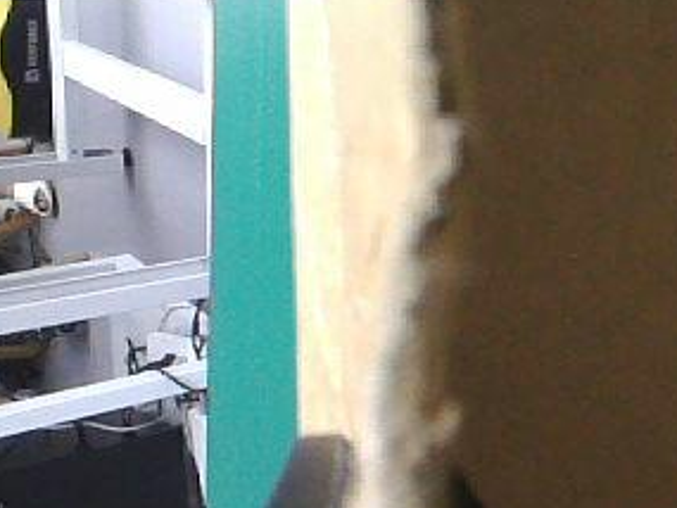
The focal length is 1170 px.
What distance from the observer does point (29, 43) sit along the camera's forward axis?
11.686 feet

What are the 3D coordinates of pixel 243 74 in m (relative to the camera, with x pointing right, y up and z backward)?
(-0.046, 0.087, -0.564)

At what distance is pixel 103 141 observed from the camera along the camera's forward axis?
3480mm

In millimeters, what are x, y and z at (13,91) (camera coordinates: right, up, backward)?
(-994, 500, -3602)

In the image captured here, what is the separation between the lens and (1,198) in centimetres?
391.9

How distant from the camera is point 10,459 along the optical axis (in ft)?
7.55

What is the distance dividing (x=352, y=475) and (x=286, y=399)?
46.6cm

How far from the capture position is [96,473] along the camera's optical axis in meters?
2.41

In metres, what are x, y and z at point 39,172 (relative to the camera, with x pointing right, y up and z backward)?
(-0.885, 0.244, -3.492)

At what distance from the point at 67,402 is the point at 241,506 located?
1558mm

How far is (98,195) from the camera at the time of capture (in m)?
3.60

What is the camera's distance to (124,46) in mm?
3191

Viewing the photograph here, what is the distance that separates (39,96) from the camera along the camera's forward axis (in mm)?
3624

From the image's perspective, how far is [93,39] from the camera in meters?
3.39
